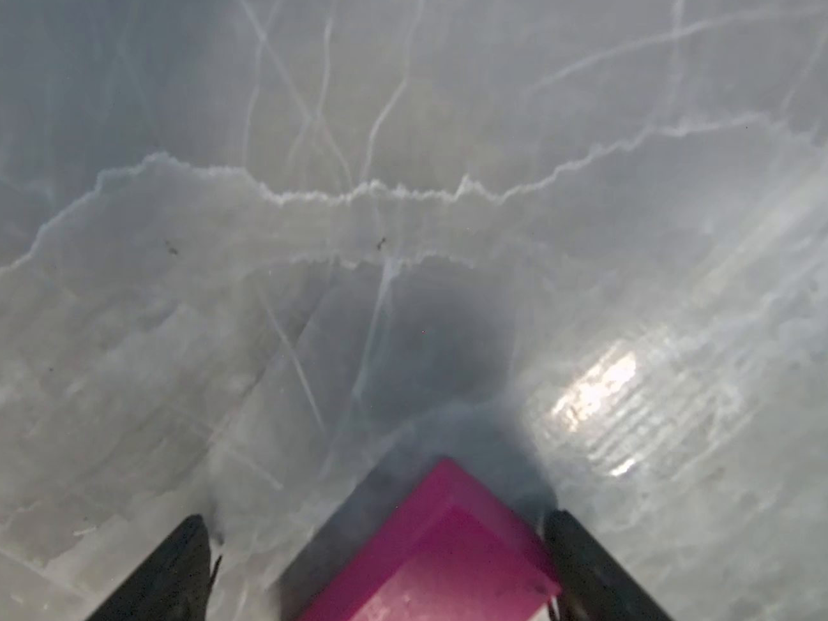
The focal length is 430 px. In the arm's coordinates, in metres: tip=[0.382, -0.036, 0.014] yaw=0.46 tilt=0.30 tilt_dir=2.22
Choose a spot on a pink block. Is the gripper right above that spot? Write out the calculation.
Pink block: pixel (415, 598)
Spot straight below the gripper: (381, 539)
Gap right in the picture ≈ 0.007 m
Gap up in the picture ≈ -0.006 m
Picture right, in the arm's axes = (cos(yaw), sin(yaw)) = (cos(0.46), sin(0.46)) = (0.896, 0.444)
Picture up, in the arm's axes = (-sin(yaw), cos(yaw)) = (-0.444, 0.896)
Move = gap right × picture right + gap up × picture up = 0.007 × (0.896, 0.444) + (-0.006) × (-0.444, 0.896) = (0.009, -0.002) m
Target = tip + move = (0.382, -0.036) + (0.009, -0.002) = (0.391, -0.038) m
Distance to move = √(0.009² + (-0.002)²) = 0.009 m
Lined up (within 0.02 m)? 0.009 < 0.02, so yes
